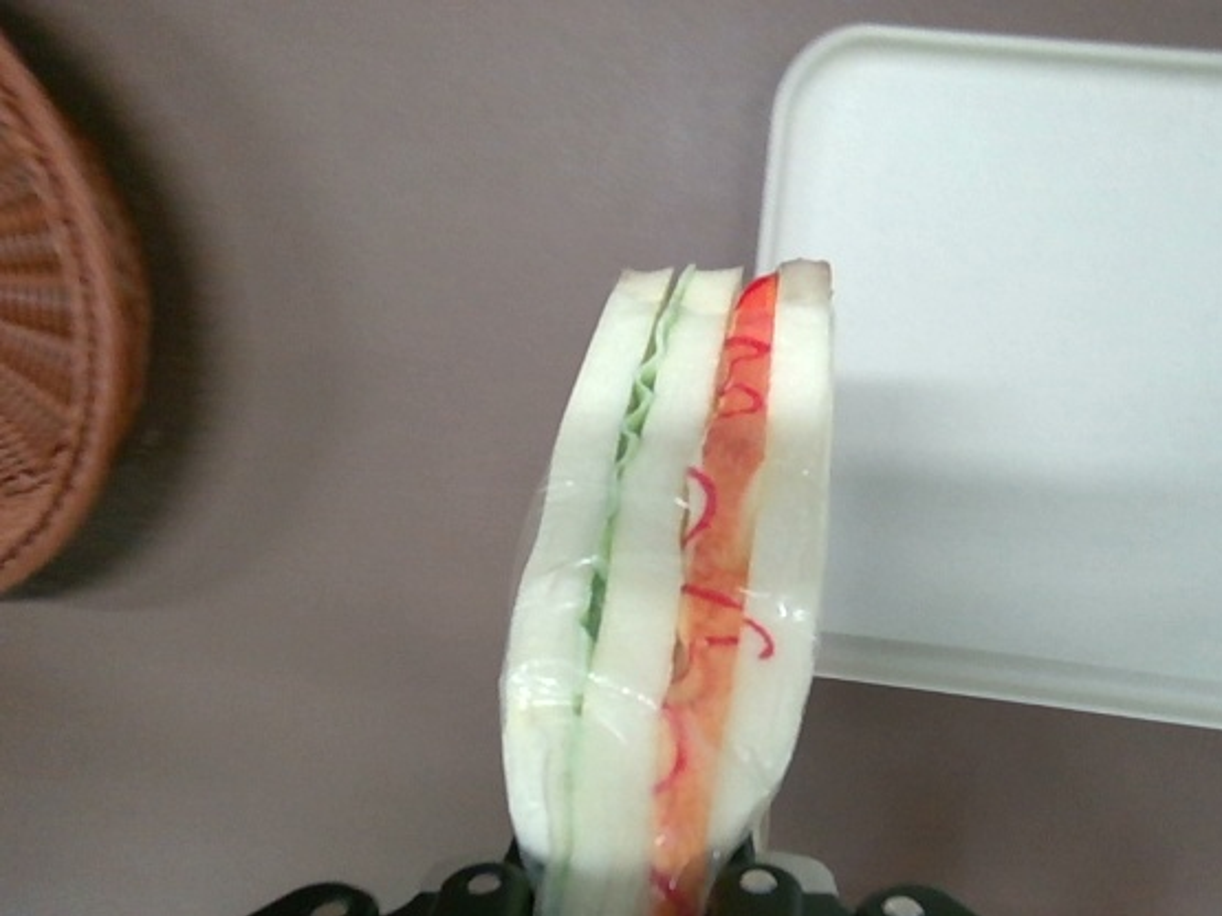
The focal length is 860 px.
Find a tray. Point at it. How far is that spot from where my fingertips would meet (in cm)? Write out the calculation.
Where the fingertips would meet: pixel (646, 813), depth ~ 16.3 cm
Tray: pixel (1124, 263), depth ~ 33.6 cm
Ahead = object depth - fingertip depth = 33.6 - 16.3 = 17.3 cm
Right of the fingertips ~ 17.6 cm
Down from the fingertips ~ -16.2 cm
Total distance = sqrt(ahead**2 + right**2 + down**2) = sqrt(17.3**2 + 17.6**2 + (-16.2)**2) = 29.5 cm
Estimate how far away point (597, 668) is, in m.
0.134
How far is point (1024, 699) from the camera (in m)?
0.388
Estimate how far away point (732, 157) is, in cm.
34.3
